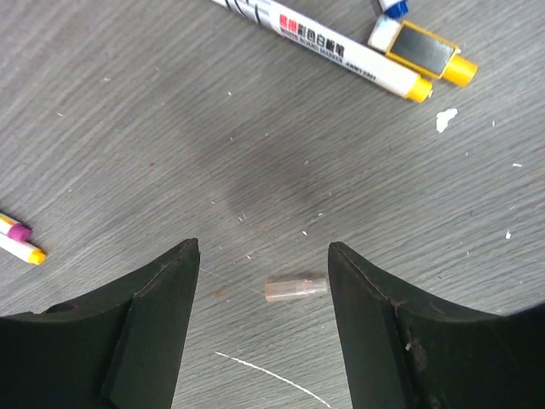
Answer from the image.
For the fingers to line up with the yellow cap located at (x=461, y=70), the hand should shift 0.08 metres to the right.
Lining my fingers up with the magenta cap located at (x=20, y=232) takes a sideways move of 0.15 metres to the left.
The gripper's remaining advance to be level with the yellow cap located at (x=461, y=70) is 0.04 metres.
